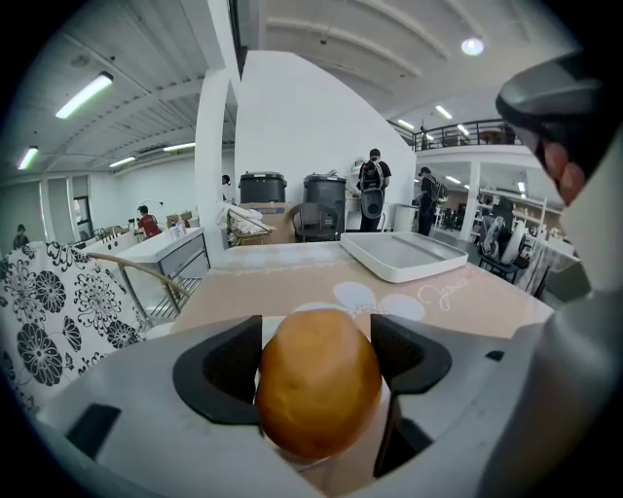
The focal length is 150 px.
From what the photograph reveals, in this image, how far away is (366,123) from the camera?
88.24 inches

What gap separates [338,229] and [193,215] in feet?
15.877

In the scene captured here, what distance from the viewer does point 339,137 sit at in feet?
7.284

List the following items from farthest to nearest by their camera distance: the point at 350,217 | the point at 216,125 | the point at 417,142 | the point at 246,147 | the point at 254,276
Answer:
the point at 417,142 → the point at 350,217 → the point at 246,147 → the point at 216,125 → the point at 254,276

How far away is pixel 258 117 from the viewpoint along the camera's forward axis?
1.773m

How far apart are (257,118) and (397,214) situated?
10.437 feet

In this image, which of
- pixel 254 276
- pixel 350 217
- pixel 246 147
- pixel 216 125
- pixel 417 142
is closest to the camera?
pixel 254 276

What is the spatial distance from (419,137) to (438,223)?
16.322 ft

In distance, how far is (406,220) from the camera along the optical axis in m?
2.765

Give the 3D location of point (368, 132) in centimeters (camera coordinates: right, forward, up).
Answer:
(103.4, 231.9, 222.9)

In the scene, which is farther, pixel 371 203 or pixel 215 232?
pixel 371 203

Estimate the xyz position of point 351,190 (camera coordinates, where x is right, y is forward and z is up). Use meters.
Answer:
(0.697, 2.615, 1.090)

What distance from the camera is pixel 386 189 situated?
2823 mm

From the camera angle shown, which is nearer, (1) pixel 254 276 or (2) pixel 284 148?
(1) pixel 254 276

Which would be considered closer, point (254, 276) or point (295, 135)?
point (254, 276)

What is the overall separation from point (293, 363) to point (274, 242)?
5.282 feet

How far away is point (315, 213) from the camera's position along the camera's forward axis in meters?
1.693

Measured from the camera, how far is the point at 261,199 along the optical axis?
5.223ft

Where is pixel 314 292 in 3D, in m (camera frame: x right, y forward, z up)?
(0.000, 0.214, -0.066)

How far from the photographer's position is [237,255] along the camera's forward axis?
312 millimetres

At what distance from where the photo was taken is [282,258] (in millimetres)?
310

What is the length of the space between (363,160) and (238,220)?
252.5 cm

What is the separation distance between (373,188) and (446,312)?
82.12 inches
